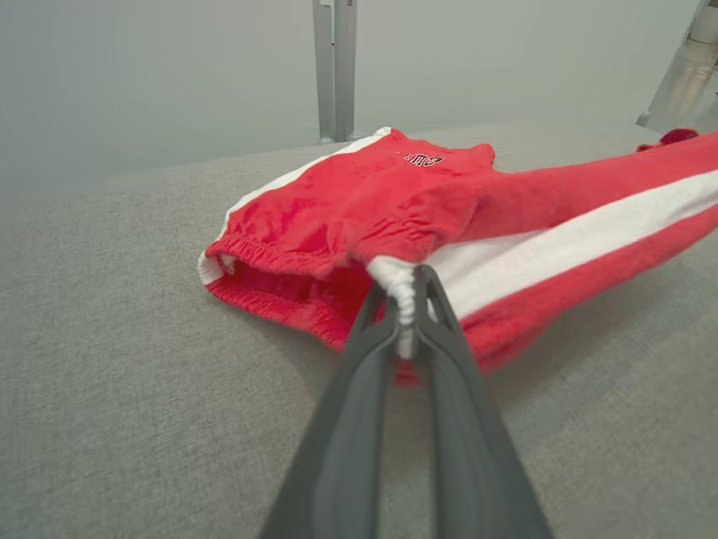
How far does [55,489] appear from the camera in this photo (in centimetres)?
16.4

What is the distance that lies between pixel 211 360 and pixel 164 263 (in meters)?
0.093

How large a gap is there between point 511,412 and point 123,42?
0.661m

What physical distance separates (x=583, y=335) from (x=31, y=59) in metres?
0.720

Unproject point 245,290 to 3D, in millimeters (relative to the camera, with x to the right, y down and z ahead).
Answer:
(-69, 12, 235)

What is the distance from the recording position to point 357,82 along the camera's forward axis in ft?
2.260

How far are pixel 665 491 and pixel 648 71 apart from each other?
1.293 metres

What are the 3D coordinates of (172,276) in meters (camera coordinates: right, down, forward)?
(-0.123, 0.004, 0.253)

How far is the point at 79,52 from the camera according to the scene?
1.662 feet

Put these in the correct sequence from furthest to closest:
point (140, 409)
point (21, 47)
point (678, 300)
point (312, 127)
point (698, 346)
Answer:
1. point (312, 127)
2. point (21, 47)
3. point (678, 300)
4. point (698, 346)
5. point (140, 409)

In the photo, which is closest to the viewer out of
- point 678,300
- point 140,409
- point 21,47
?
point 140,409

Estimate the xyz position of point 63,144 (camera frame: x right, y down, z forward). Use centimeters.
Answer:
(-44.4, -19.0, 56.9)

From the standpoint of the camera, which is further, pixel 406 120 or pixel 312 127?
pixel 406 120

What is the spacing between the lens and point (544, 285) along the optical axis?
12.1 cm

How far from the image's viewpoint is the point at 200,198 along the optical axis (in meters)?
0.329

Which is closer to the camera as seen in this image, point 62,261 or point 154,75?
point 62,261

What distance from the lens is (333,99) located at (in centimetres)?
69.1

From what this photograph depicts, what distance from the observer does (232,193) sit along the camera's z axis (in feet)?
1.101

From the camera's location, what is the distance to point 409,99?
2.463ft

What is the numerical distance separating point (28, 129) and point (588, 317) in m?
0.741

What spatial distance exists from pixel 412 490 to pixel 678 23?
1.410m

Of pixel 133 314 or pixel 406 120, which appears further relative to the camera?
pixel 406 120

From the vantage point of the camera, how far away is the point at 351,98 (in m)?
0.702
